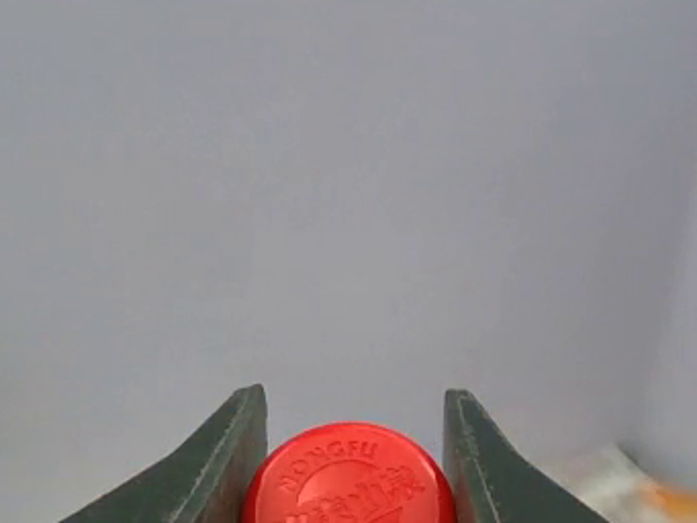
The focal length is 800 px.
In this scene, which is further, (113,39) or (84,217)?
(84,217)

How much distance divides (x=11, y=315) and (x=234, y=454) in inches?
22.20

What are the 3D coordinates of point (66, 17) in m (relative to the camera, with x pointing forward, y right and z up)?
(0.558, -0.189, 0.164)

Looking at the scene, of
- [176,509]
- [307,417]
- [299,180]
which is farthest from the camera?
[307,417]

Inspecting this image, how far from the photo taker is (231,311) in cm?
70.1

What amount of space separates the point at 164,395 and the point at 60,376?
0.09 metres

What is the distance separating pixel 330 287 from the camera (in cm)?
73.5

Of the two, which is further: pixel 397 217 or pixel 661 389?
pixel 661 389

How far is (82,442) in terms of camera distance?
2.263 ft

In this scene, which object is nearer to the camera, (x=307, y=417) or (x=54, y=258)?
(x=54, y=258)

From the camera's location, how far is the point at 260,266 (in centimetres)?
69.5

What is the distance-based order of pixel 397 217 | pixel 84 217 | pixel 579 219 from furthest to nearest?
pixel 579 219 > pixel 397 217 > pixel 84 217

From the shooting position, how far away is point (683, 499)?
0.81 meters

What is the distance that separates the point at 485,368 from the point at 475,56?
0.34 metres

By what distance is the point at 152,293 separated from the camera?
66.2 centimetres

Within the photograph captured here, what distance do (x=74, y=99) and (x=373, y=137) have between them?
241 mm

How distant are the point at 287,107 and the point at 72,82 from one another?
0.16 metres

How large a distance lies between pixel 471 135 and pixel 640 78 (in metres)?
0.20

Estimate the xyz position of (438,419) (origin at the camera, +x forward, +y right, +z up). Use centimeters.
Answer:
(86.5, 9.9, -17.3)

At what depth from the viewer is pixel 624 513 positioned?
2.614ft

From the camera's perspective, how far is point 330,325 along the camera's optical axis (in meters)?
0.75

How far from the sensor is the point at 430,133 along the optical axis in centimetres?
71.4

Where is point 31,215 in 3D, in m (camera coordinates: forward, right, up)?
(0.597, -0.230, 0.033)
